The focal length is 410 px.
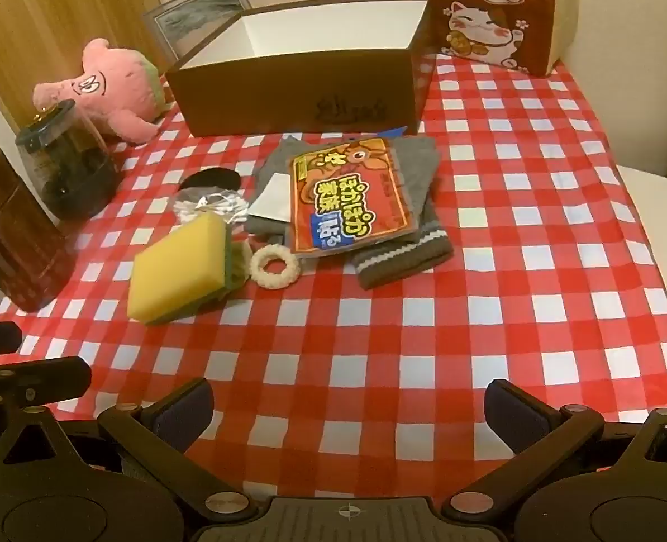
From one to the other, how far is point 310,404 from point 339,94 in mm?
355

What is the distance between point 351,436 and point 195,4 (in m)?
0.809

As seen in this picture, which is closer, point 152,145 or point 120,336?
point 120,336

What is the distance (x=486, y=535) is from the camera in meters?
0.046

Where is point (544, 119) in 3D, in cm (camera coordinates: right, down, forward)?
(27.2, -19.9, 46.7)

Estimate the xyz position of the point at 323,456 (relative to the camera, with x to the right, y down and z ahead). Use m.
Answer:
(-0.008, 0.129, 0.272)

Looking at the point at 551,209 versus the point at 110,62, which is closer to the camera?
the point at 551,209

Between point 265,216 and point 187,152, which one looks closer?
point 265,216

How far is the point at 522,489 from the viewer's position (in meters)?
0.056

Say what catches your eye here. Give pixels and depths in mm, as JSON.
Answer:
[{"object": "tabletop", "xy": [517, 286], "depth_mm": 329}]

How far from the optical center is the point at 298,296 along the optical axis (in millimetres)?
370

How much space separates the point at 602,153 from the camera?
40.2cm

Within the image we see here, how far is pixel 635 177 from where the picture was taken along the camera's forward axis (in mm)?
797

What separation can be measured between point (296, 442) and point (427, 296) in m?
0.158

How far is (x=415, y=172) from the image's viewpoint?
1.237 feet

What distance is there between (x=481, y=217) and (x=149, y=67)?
1.905 feet

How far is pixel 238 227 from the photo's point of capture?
0.437 m

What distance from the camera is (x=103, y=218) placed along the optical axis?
0.520 meters
